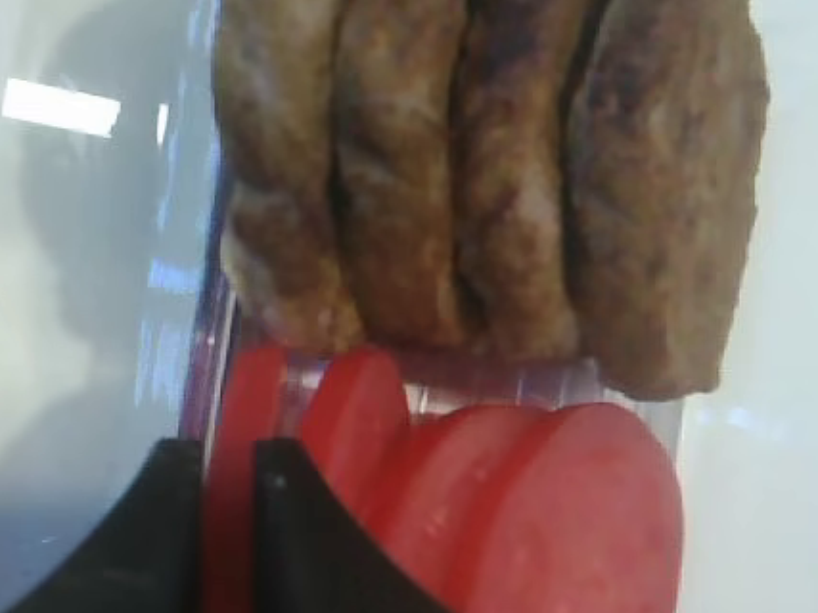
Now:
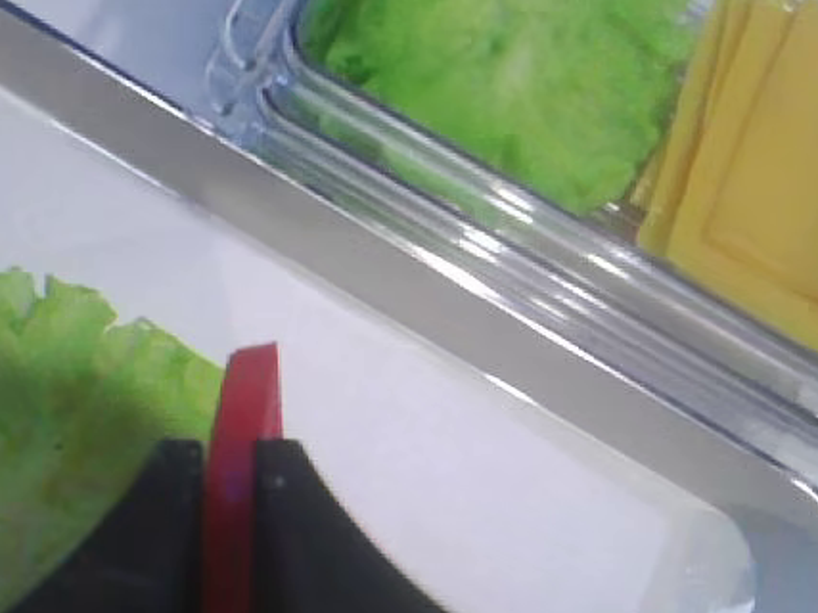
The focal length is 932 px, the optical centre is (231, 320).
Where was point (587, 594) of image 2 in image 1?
out of view
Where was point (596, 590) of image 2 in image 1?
out of view
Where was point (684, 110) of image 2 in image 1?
out of view
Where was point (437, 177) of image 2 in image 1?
out of view
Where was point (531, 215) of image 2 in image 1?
out of view
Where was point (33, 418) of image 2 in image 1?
out of view
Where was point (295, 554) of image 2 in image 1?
on the gripper
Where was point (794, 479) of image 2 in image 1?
out of view
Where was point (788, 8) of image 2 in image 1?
out of view
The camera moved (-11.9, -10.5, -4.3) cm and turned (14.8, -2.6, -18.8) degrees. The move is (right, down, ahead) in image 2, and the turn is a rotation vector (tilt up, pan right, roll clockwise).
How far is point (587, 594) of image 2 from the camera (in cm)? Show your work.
In image 1: out of view, so can't triangulate
Estimated depth ≈ 24.6 cm
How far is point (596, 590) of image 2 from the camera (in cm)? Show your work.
In image 1: out of view, so can't triangulate
Estimated depth ≈ 24.6 cm
